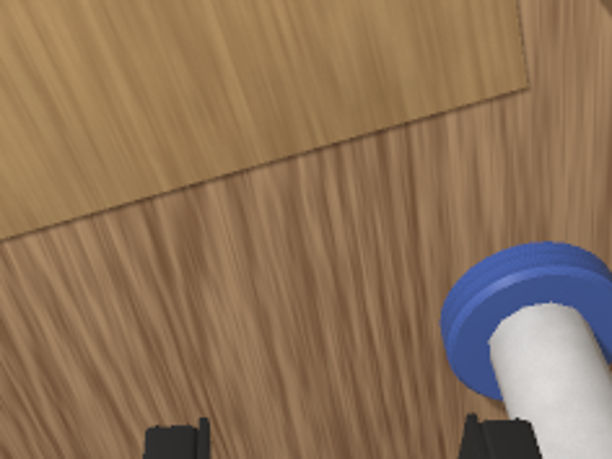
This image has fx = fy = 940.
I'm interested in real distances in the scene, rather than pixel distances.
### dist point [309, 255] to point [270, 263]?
Looks like 0.019 metres.

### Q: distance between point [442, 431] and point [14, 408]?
roughly 0.241 metres

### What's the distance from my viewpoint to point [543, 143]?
0.432 metres or so.

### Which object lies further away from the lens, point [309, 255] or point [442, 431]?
My answer is point [442, 431].

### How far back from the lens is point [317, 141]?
It's roughly 0.420 metres from the lens.

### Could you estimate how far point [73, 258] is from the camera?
Around 0.449 metres.

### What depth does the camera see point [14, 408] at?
Somewhere near 0.503 metres.

